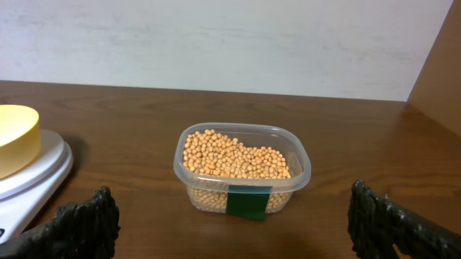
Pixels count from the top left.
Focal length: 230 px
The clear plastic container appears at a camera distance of 260 millimeters.
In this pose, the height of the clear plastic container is 74 millimeters.
